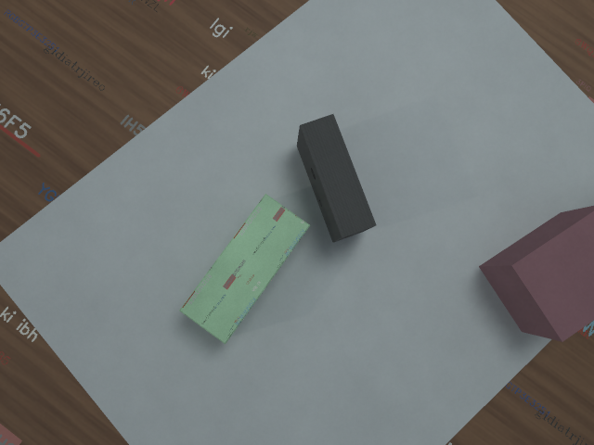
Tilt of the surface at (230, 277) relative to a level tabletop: 0°
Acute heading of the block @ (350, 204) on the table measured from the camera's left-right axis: 70°
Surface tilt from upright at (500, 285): 0°
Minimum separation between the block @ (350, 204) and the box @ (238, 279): 0.6 inches
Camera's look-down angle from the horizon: 83°
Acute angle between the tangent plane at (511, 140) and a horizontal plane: 0°
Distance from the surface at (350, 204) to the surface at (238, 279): 3.4 inches
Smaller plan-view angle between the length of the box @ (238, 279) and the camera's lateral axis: 55°
